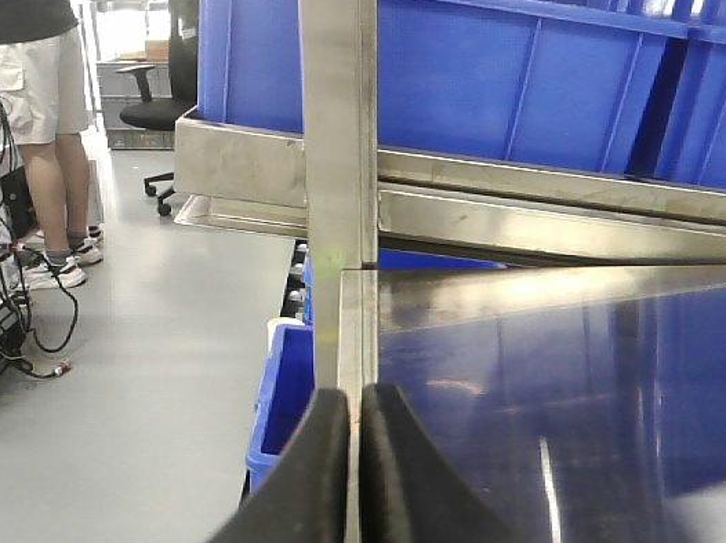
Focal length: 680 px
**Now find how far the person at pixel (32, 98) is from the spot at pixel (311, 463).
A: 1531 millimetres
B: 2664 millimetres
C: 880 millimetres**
B

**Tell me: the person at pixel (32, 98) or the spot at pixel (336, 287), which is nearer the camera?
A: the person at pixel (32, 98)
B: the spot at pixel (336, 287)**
B

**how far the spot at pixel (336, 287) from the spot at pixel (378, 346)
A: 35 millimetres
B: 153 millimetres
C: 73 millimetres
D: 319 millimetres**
B

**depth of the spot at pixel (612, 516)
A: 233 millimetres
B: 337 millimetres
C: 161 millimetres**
B

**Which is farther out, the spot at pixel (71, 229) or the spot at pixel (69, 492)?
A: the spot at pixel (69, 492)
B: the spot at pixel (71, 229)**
B

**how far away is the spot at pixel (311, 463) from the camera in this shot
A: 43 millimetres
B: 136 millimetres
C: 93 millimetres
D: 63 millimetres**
C

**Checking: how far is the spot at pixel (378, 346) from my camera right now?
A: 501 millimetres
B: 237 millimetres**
A

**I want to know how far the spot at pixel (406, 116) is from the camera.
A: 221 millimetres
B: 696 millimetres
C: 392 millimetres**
B

